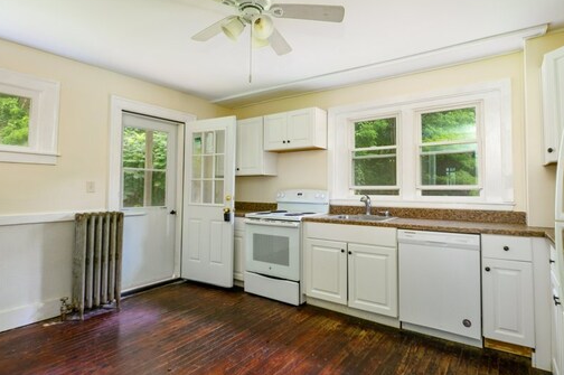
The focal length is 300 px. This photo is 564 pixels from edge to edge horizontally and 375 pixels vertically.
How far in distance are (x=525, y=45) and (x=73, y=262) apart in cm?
443

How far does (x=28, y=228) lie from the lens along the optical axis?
9.30 feet

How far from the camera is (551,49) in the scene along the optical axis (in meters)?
2.17

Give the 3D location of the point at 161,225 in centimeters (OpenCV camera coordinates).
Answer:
(-150, 48, 392)

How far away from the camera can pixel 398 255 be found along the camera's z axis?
8.14ft

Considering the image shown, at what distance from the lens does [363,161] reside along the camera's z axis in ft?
11.4

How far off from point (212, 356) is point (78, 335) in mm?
1220

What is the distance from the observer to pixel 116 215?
3186 mm

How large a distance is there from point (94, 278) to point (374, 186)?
118 inches

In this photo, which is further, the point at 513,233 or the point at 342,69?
the point at 342,69

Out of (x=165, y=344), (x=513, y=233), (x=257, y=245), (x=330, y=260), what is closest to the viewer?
(x=513, y=233)

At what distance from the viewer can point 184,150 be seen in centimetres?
405

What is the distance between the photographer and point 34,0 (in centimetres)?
215

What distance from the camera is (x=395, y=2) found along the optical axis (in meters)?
1.97

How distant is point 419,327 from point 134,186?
3.35 meters

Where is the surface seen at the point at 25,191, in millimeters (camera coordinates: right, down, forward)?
(-2248, 37, 2828)

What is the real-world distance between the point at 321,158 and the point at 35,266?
3.02 metres

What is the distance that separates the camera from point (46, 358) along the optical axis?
2.25 meters

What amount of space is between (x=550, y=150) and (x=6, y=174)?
432 centimetres

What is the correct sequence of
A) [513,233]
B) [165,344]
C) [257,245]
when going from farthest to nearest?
[257,245] → [165,344] → [513,233]

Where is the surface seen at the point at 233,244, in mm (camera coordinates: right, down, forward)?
(-569, 686, 3670)

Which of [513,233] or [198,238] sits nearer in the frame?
[513,233]
